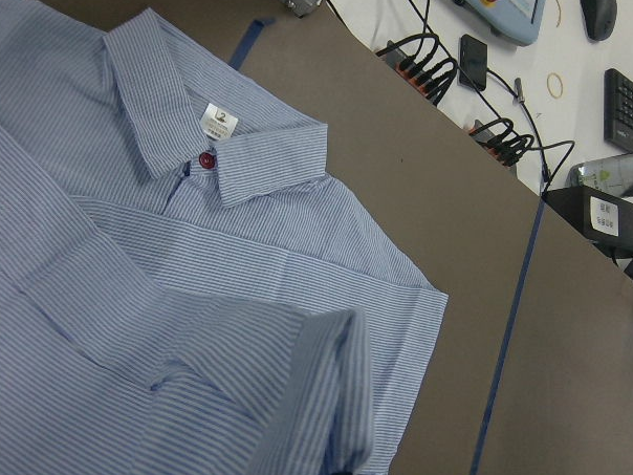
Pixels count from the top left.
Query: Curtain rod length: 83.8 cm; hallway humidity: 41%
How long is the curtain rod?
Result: The curtain rod is 83.8 cm long.
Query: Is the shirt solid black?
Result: No, it has fine blue and white stripes.
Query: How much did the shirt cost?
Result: I can't tell the shirt's price from the photo.
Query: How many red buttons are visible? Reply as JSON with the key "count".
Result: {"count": 1}
Query: Check whether the distance from the camera to the collar at column 220, row 144 exceeds 20 centimeters.
Result: Yep.
